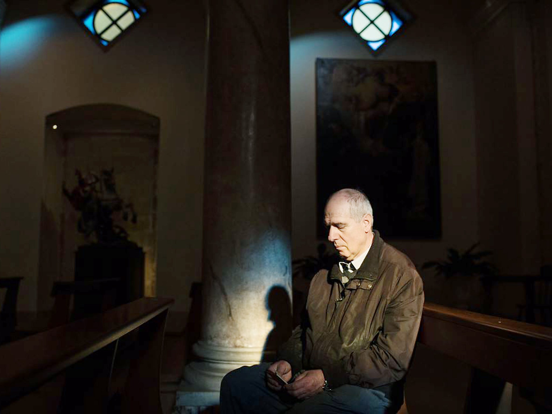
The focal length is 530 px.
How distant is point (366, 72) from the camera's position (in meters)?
9.62

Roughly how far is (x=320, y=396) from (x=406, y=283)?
587 millimetres

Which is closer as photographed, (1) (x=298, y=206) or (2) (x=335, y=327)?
(2) (x=335, y=327)

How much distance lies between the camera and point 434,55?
32.3 ft

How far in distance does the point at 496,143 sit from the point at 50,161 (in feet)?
26.6

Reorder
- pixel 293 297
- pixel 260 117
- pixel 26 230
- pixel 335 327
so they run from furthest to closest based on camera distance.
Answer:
pixel 26 230 → pixel 293 297 → pixel 260 117 → pixel 335 327

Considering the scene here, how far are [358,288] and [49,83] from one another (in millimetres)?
8706

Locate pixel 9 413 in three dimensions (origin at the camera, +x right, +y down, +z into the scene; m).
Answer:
(-1.74, 1.35, 3.45)

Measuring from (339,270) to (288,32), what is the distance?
2.20m

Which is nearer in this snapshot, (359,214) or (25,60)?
(359,214)

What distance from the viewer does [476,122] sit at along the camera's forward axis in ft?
31.7

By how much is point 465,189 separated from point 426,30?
10.1 feet

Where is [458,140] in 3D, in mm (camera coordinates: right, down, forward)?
(3341, -1217, 9664)

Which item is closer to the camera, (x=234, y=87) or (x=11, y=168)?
(x=234, y=87)

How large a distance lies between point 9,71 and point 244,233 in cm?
783

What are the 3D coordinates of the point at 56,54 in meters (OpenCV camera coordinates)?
(-3.94, -2.74, 9.47)

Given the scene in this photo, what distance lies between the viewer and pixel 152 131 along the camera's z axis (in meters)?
10.9

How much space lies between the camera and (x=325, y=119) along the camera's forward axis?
9445 millimetres

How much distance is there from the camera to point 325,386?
7.22 ft

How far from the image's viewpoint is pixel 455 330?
6.37 ft

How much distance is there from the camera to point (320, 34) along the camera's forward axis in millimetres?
9703

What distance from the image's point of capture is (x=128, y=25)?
9.70 metres

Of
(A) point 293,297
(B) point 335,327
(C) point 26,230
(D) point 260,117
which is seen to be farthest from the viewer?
(C) point 26,230
